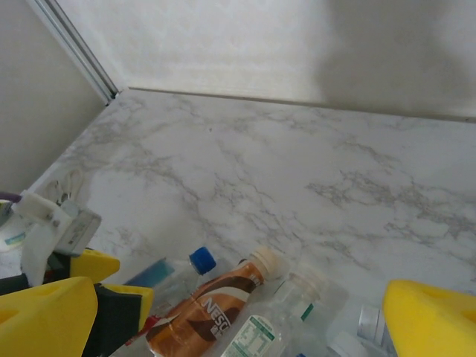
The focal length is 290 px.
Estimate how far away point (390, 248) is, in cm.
34.2
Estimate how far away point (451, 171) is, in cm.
37.8
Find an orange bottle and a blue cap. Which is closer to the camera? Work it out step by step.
Orange bottle: pixel (216, 305), depth ~ 30.4 cm
Blue cap: pixel (201, 261), depth ~ 35.6 cm
Depths: 30.4 < 35.6
Answer: orange bottle
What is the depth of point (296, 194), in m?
0.42
